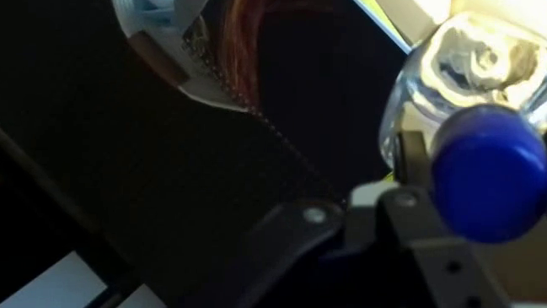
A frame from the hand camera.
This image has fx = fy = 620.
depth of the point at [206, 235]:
160.6 cm.
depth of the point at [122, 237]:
173.3 cm.
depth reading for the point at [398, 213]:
12.1 cm.
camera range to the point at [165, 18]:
109.5 cm.
